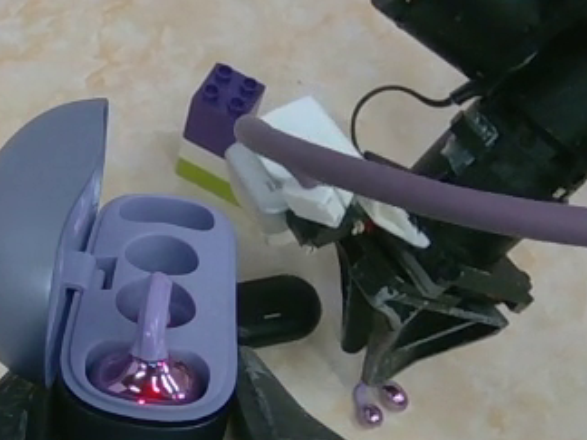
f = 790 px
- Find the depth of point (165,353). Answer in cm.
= 11.4
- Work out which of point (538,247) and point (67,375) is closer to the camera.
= point (67,375)
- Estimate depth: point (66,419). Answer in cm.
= 11.2
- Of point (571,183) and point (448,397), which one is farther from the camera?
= point (448,397)
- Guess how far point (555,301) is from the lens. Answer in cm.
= 52.0
